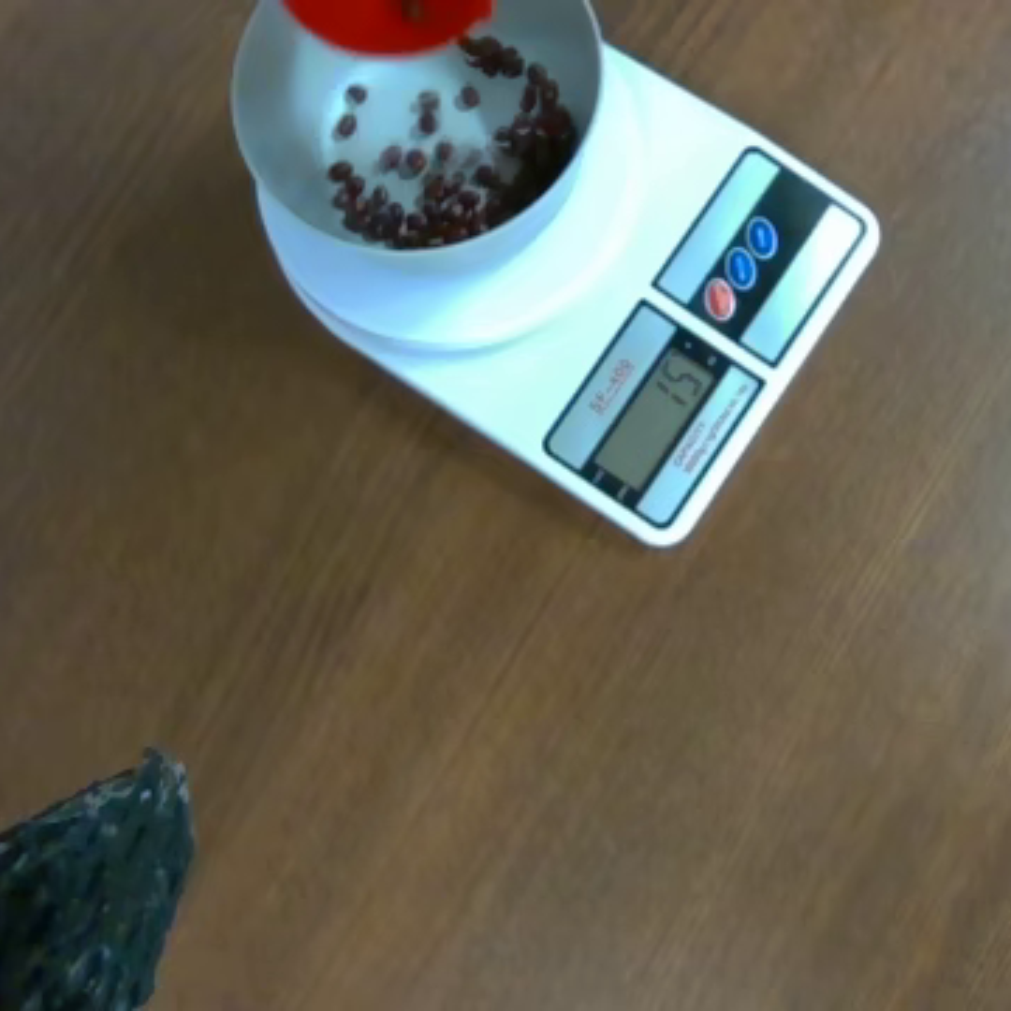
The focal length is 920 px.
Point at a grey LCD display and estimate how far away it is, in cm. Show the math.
Pixel: (672, 394)
Endpoints: (617, 475), (693, 363)
Apparent size = √((693 − 617)² + (475 − 363)²) = 135 px
Physical size ≈ 5.0 cm
Depth = focal length × physical size / apparent size = 920 × 5.0 / 135 = 34.1 cm
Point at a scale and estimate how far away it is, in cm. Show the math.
Pixel: (610, 349)
Endpoints: (446, 407), (664, 80)
Apparent size = √((664 − 446)² + (407 − 80)²) = 393 px
Physical size ≈ 15.2 cm
Depth = focal length × physical size / apparent size = 920 × 15.2 / 393 = 35.6 cm
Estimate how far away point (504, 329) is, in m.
0.326
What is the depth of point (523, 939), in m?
0.326
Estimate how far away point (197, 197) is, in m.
0.378
